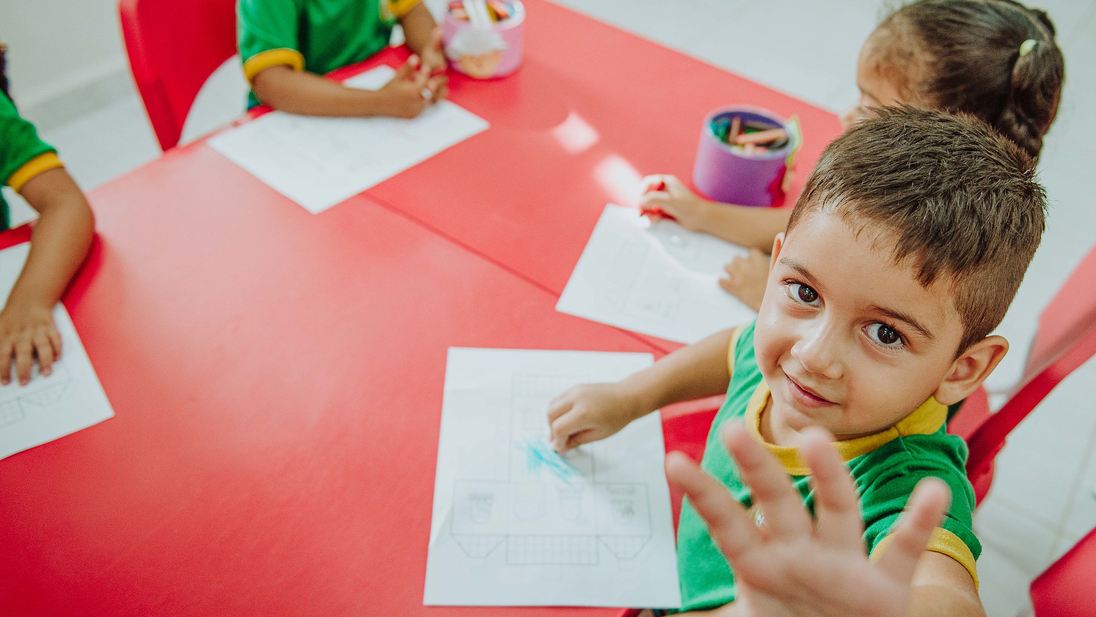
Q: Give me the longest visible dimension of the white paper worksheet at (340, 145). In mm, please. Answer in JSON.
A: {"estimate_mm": 302}
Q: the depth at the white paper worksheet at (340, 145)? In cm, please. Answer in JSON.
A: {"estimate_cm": 93.1}
